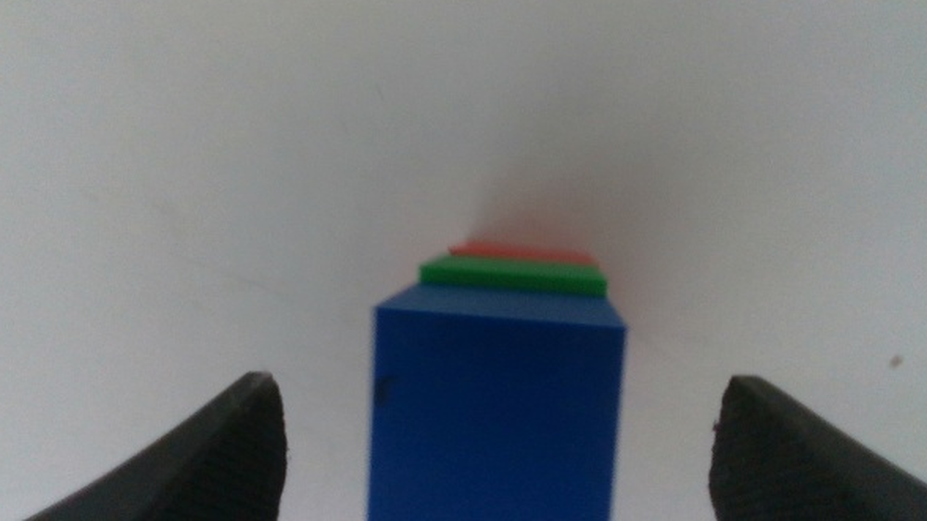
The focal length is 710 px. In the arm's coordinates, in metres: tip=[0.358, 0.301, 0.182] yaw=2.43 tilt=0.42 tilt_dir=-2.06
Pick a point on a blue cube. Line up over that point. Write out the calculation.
Blue cube: at (498, 360)
Going straight down, the gripper lands at: (499, 405)
Error right in the picture: about -0.001 m
Error up in the picture: about 0.009 m
Picture right, in the arm's axes = (cos(yaw), sin(yaw)) = (cos(2.43), sin(2.43)) = (-0.757, 0.653)
Picture up, in the arm's axes = (-sin(yaw), cos(yaw)) = (-0.653, -0.757)
Move = error right * picture right + error up * picture up = -0.001 * (-0.757, 0.653) + 0.009 * (-0.653, -0.757) = (-0.005, -0.007) m
Target = tip + move = (0.358, 0.301) + (-0.005, -0.007) = (0.353, 0.294) m
Length of the move = sqrt((-0.005)^2 + (-0.007)^2) = 0.009 m
Lined up before moving (within 0.02 m)? 0.009 < 0.02, so yes
